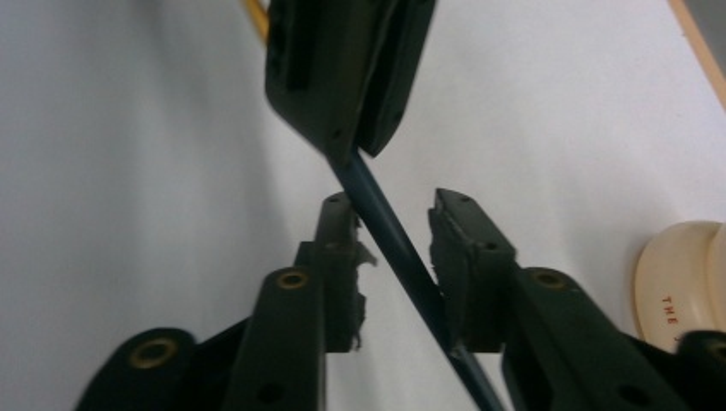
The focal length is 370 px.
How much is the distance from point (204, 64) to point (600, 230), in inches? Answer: about 8.3 in
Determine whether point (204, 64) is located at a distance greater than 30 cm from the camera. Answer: no
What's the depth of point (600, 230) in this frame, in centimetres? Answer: about 20.0 cm
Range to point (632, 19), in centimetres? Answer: about 30.3 cm
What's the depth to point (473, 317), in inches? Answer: about 3.0 in
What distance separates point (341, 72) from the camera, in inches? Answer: about 2.7 in
